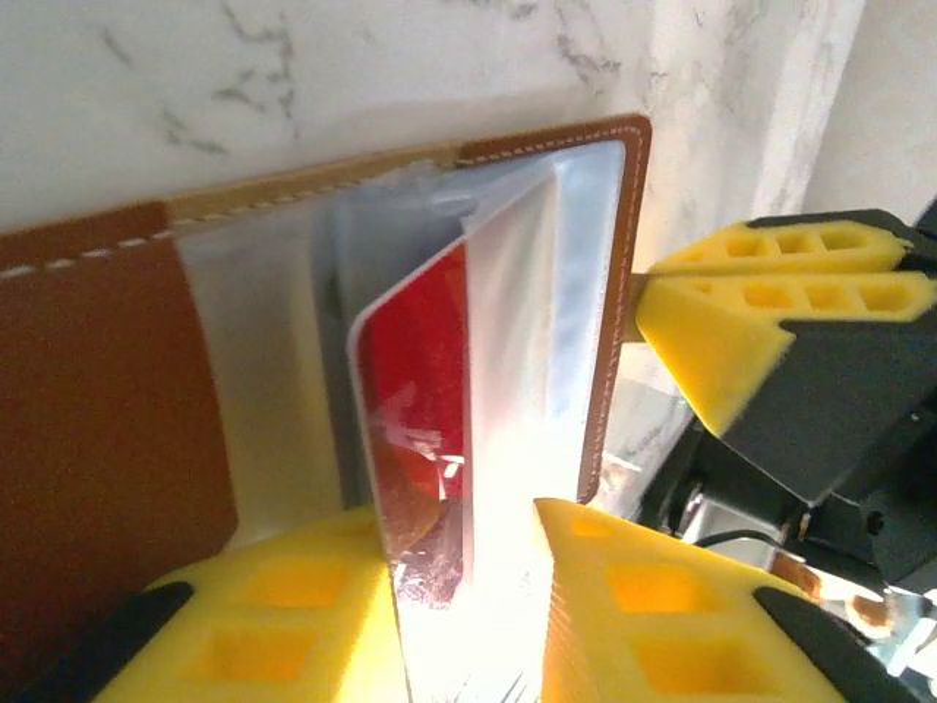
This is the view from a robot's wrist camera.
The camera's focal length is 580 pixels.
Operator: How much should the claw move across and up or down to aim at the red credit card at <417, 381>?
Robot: 0.8cm to the left, 2.9cm up
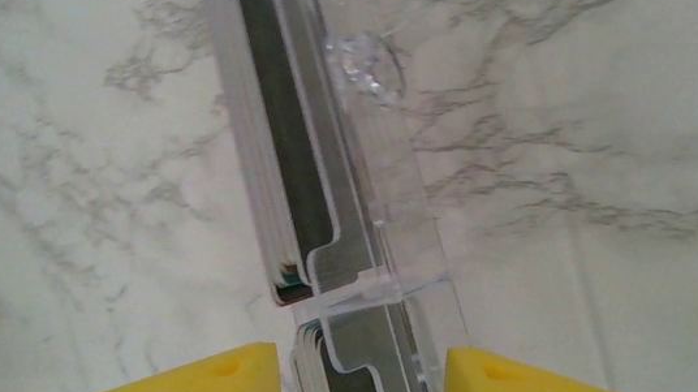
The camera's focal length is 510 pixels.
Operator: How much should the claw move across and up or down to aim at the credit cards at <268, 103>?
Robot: 2.2cm to the left, 3.6cm up
